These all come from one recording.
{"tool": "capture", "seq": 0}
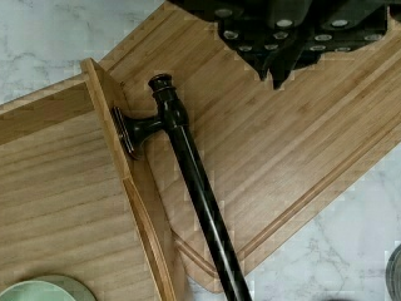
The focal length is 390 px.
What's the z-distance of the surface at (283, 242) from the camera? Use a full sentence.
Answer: From the lens, the surface at (283, 242) is about 16.8 inches away.
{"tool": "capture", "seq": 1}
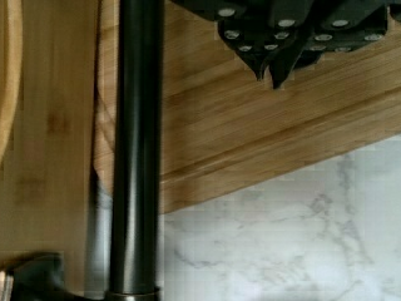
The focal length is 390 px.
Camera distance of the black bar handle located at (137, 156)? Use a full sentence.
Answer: The camera is separated from the black bar handle located at (137, 156) by 6.8 inches.
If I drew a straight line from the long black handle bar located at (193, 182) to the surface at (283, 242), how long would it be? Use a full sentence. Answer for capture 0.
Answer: The distance from the long black handle bar located at (193, 182) to the surface at (283, 242) is 5.3 inches.
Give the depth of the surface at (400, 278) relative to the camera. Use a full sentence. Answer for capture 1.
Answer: The camera is separated from the surface at (400, 278) by 9.1 inches.
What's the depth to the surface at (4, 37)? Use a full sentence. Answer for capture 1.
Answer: Seen from the camera, the surface at (4, 37) lies at a depth of 6.8 inches.
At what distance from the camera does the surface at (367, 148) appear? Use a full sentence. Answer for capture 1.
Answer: The surface at (367, 148) has a depth from the camera of 9.4 inches.
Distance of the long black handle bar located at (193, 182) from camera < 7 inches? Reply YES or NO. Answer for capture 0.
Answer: NO
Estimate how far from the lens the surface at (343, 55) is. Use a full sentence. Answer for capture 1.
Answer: The distance between the lens and the surface at (343, 55) is 9.2 inches.
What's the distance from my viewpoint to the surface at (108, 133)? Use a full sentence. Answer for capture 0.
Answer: The distance from the camera to the surface at (108, 133) is 13.7 inches.
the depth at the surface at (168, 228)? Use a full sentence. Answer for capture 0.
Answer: The surface at (168, 228) lies at roughly 16.2 inches from the camera.
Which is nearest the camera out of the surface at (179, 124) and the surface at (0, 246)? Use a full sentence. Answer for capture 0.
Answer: In the depth comparison of the surface at (179, 124) and the surface at (0, 246), the closer one is the surface at (179, 124).
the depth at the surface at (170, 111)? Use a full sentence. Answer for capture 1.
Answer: The z-distance from the camera to the surface at (170, 111) is 9.7 inches.
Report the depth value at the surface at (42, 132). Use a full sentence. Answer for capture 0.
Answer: The surface at (42, 132) has a depth from the camera of 17.2 inches.
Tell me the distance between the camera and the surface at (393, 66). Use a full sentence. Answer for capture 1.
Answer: The scene depth at the surface at (393, 66) is 9.0 inches.
